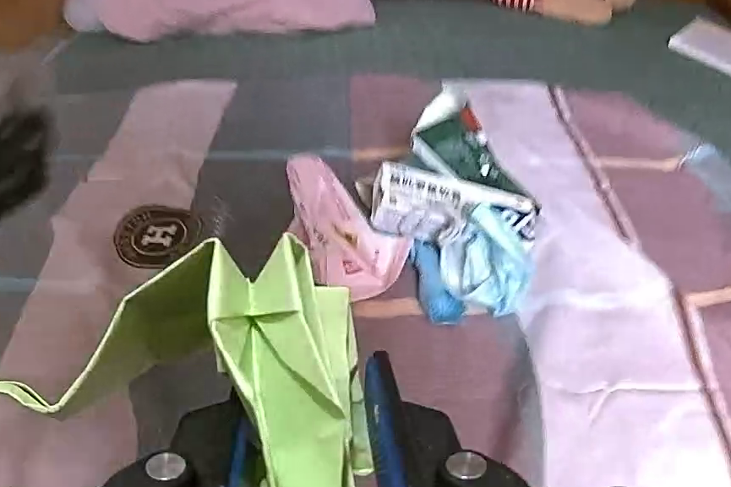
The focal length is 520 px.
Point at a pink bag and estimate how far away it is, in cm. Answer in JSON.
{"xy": [335, 230], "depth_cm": 38.3}
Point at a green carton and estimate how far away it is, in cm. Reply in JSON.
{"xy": [461, 146], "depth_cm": 39.3}
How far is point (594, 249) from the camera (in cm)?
40.0
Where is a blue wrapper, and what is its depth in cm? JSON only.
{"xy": [470, 273], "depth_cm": 35.8}
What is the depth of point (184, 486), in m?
0.07
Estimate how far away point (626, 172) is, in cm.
49.9
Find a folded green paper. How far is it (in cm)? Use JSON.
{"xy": [284, 349], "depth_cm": 10.3}
